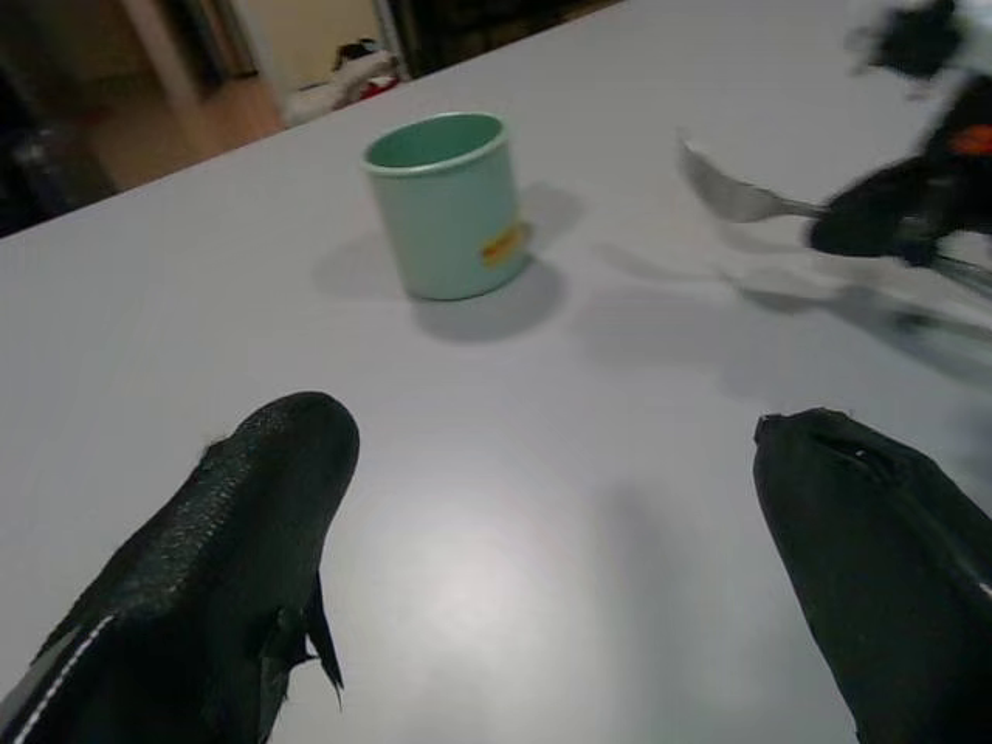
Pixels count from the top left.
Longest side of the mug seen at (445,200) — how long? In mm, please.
I'd say 106 millimetres.

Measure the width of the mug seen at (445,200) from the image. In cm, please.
About 7.2 centimetres across.

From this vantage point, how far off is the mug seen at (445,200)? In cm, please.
Estimated at 30.6 centimetres.

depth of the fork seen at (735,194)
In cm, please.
I'd say 31.0 centimetres.

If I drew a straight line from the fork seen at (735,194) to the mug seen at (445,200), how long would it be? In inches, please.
Looks like 5.6 inches.

